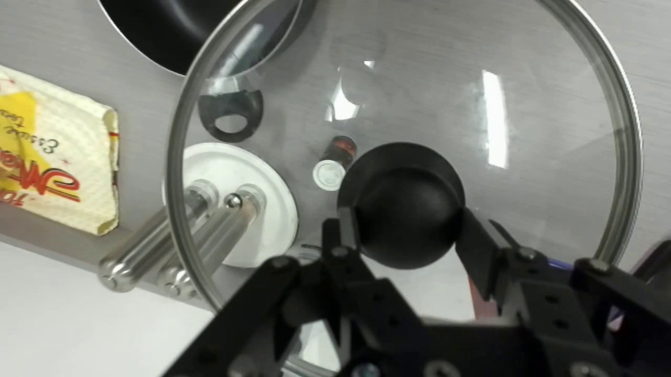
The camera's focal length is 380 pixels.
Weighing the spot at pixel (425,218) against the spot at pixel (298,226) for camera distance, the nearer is the spot at pixel (425,218).
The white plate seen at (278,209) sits 61.0 cm from the camera.
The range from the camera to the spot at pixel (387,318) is 8.9 cm.
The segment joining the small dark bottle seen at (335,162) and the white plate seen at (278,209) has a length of 19.1 cm.
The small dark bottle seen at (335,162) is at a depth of 45.6 cm.
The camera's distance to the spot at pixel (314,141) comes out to 54.7 cm.
